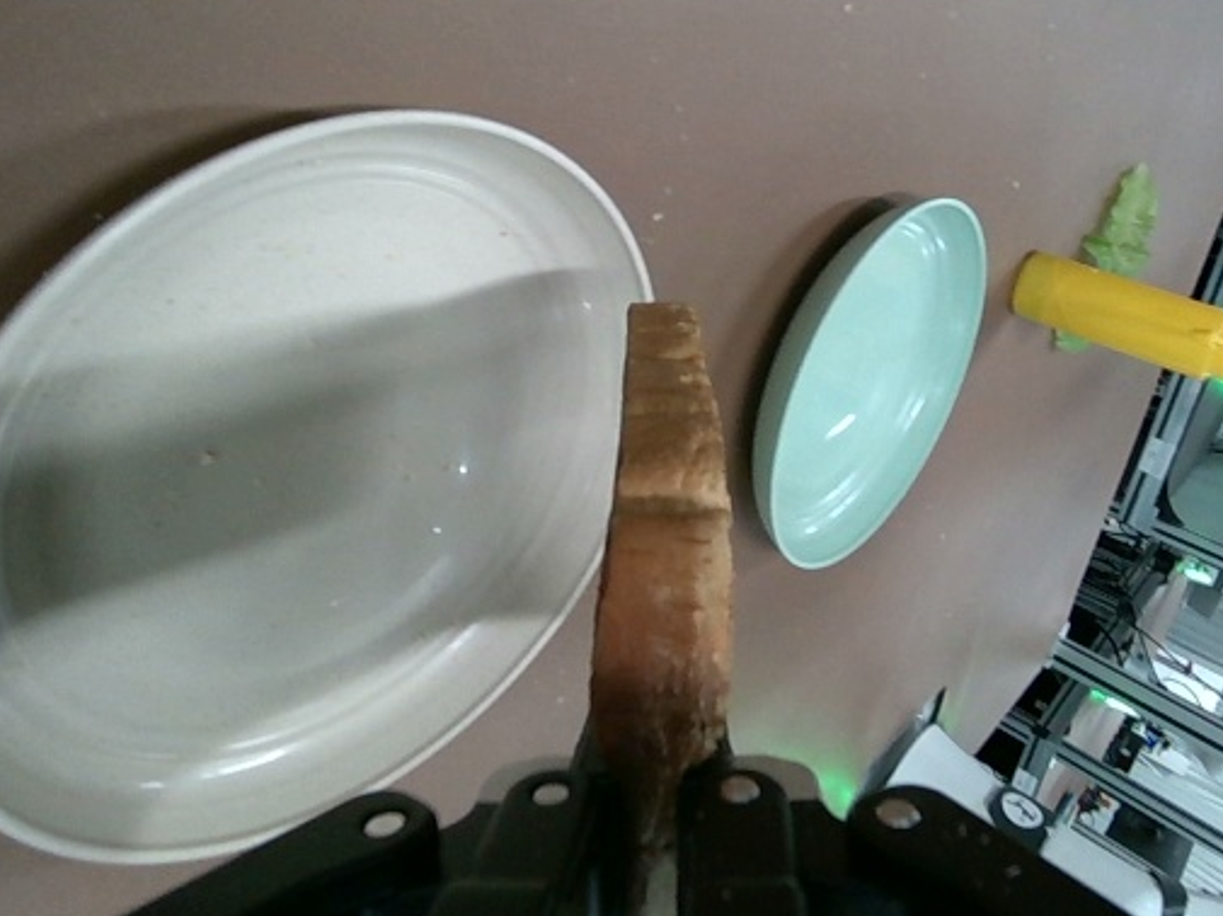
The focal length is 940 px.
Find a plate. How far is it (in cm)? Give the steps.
Position in the image: (875, 347)
Edges: (780, 547), (955, 198)
Span in pixels = √((955 - 780)² + (547 - 198)²) = 390 px
True span ≈ 19.7 cm
Distance = focal length × true span / span in pixels = 940 × 19.7 / 390 = 47.5 cm
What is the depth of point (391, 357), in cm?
25.2
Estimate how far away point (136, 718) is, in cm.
22.7
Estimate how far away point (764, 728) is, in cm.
59.9
